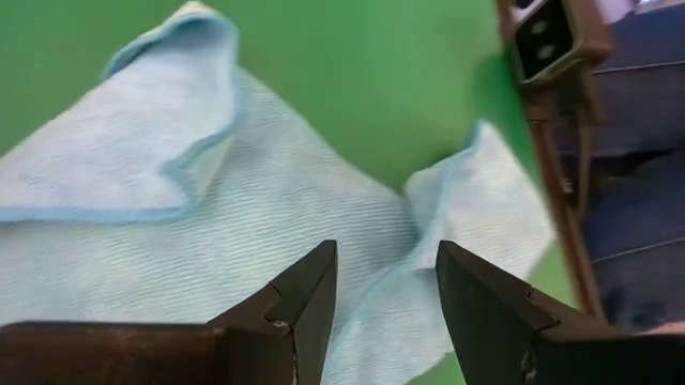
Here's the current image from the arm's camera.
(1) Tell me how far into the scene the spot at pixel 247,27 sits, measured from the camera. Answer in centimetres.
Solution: Around 21.6 centimetres
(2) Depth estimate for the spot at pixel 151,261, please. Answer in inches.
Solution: Around 6.5 inches
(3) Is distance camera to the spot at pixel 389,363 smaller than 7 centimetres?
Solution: No
